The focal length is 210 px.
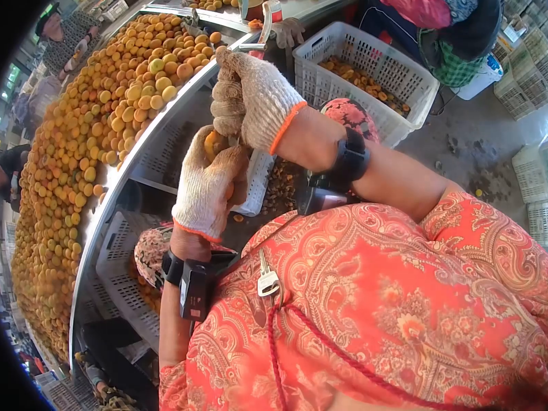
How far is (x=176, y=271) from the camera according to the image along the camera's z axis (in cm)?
21.7

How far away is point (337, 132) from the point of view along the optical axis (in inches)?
7.26

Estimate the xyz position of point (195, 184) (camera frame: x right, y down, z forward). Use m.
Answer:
(-0.080, -0.021, 0.204)

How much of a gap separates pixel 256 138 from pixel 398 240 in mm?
158

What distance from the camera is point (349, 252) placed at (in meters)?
0.15

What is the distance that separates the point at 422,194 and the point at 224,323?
24.3cm

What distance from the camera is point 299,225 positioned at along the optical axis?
20.2 cm

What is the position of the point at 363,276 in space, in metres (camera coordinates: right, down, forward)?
(0.061, 0.050, 0.132)

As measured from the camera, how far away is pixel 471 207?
0.456ft

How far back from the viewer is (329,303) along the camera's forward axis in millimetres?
132

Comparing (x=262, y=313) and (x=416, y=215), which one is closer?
(x=262, y=313)

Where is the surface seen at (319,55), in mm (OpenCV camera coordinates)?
(181, -670, 745)

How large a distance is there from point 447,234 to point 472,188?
1.07 metres

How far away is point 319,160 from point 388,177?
7.4 cm

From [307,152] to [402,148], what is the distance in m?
0.85

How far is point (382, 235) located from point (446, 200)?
112 millimetres

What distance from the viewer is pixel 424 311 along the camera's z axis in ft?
0.29

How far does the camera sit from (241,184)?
0.816ft

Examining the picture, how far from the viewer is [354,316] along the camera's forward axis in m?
0.12
